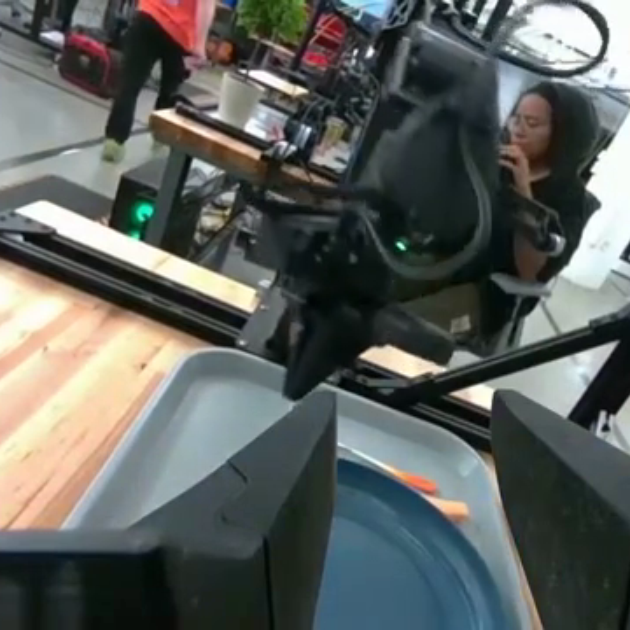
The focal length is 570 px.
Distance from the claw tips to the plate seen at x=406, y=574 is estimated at 40 cm.
